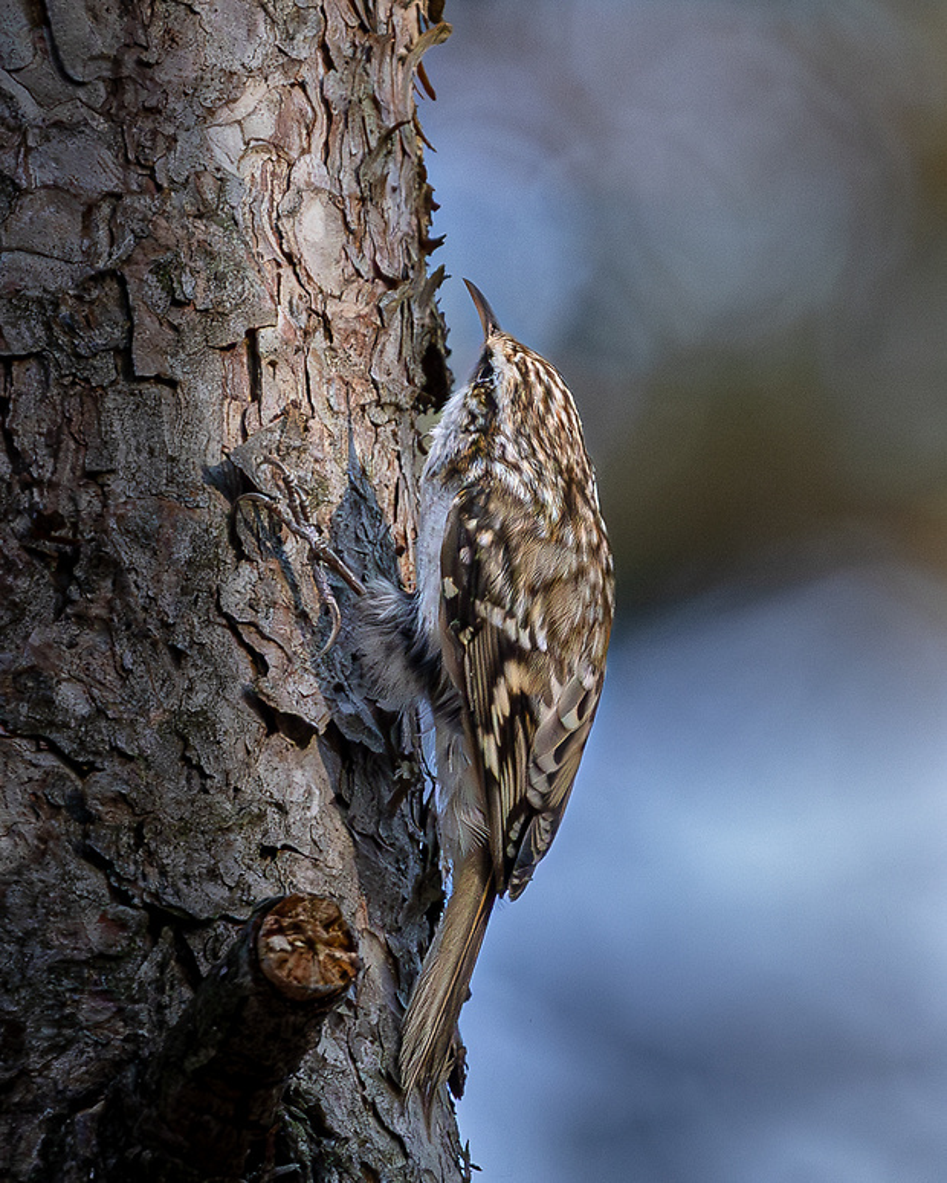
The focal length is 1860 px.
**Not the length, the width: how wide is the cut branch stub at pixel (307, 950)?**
0.017 m

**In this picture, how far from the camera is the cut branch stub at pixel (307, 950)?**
0.278 m

